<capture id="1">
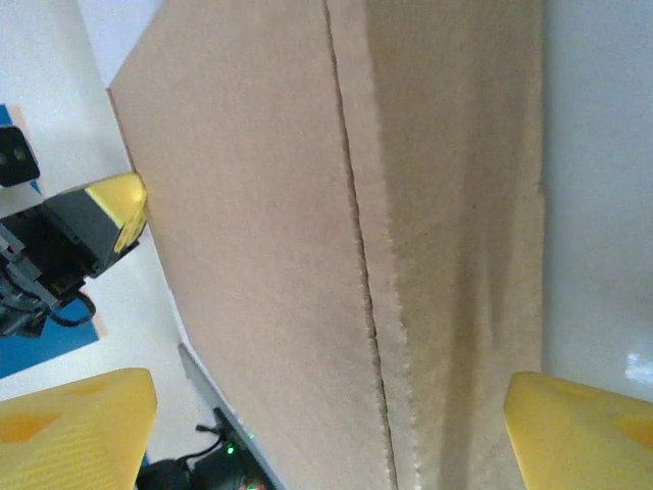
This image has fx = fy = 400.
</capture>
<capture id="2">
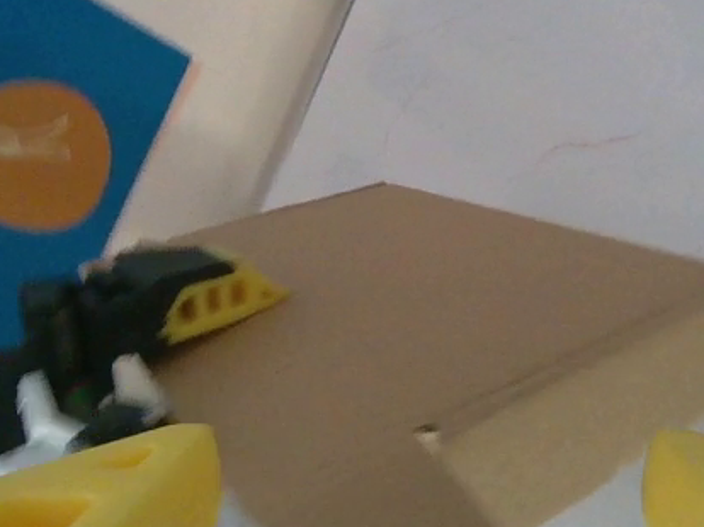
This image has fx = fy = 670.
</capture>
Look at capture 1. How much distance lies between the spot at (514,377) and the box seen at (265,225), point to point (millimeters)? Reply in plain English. Measured in 3D, the distance from the spot at (514,377) to the box seen at (265,225) is 77 millimeters.
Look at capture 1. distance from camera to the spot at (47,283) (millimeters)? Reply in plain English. The spot at (47,283) appears at a camera distance of 280 millimeters.
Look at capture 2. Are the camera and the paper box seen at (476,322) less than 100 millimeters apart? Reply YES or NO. NO
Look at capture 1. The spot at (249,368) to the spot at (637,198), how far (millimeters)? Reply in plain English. Straight-line distance, the spot at (249,368) to the spot at (637,198): 170 millimeters.
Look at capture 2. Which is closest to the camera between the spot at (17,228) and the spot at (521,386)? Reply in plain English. In the comparison between the spot at (17,228) and the spot at (521,386), the closer to the camera is the spot at (521,386).
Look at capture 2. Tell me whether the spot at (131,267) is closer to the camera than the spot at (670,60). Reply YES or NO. YES
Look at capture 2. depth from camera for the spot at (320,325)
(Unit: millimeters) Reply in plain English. As far as I can tell, the spot at (320,325) is 264 millimeters from the camera.
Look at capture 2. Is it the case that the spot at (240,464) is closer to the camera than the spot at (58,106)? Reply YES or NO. YES
